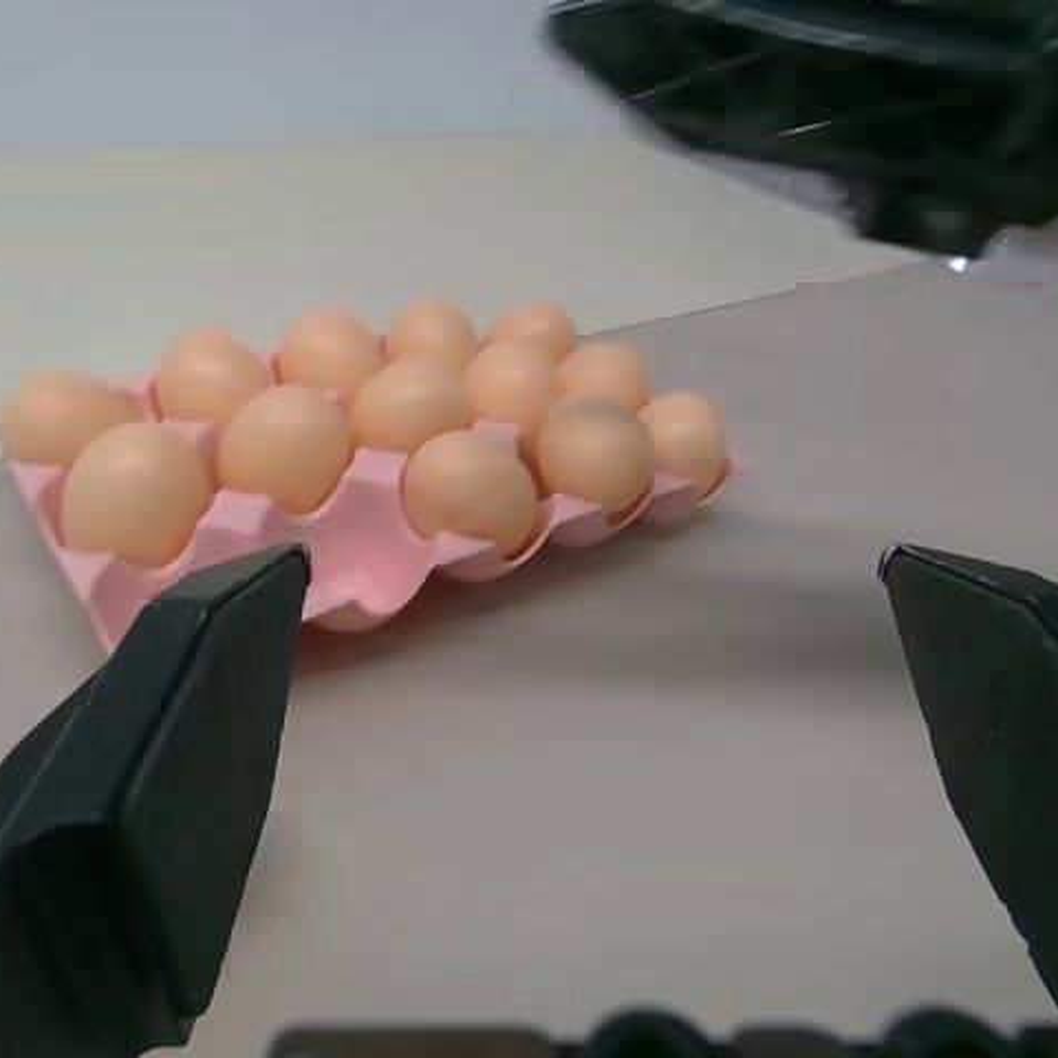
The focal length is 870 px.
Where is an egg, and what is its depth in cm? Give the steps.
Pixel: (139, 483)
Edges: (68, 475), (205, 507)
Size in pixels = sqrt((205 - 68)^2 + (507 - 475)^2) = 141 px
Actual size: about 3.7 cm
Distance from the camera = focal length * actual size / size in pixels = 870 * 3.7 / 141 = 22.8 cm
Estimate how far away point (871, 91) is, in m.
0.136
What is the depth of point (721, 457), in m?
0.319
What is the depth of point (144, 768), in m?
0.062
